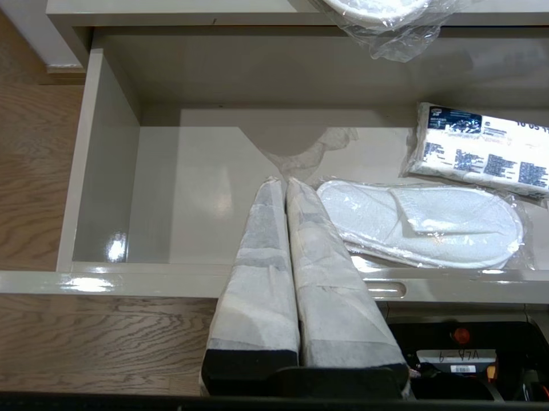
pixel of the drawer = [212, 190]
